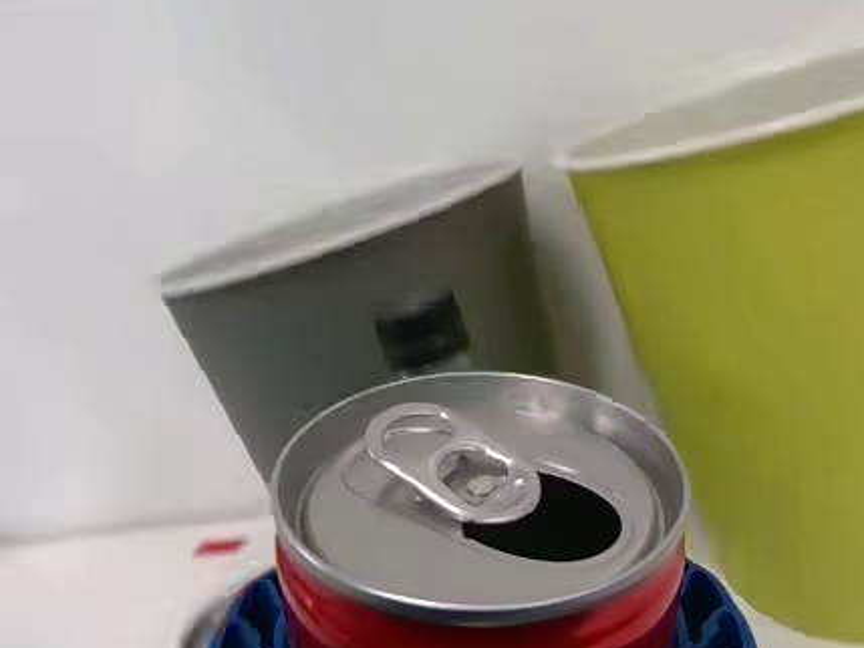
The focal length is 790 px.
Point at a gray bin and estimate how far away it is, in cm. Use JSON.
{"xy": [286, 327], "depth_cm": 33.7}
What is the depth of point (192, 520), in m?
0.65
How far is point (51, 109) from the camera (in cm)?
53.7
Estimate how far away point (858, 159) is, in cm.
25.1
